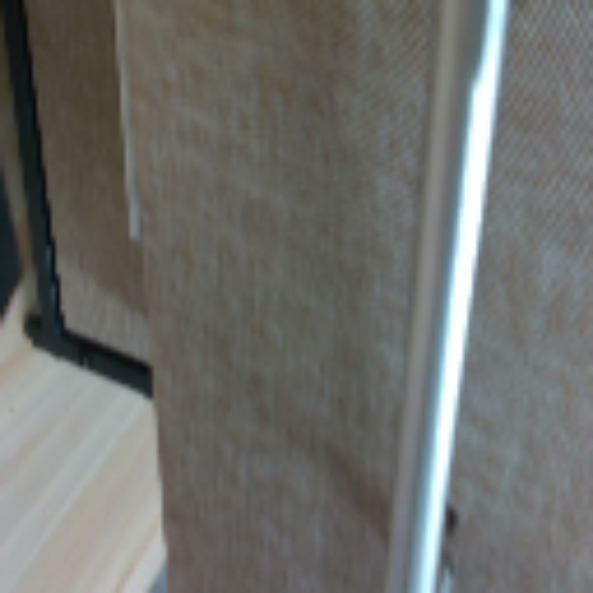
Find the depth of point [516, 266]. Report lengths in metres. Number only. 0.132
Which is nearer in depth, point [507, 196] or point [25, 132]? point [507, 196]
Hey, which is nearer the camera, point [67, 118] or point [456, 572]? point [456, 572]
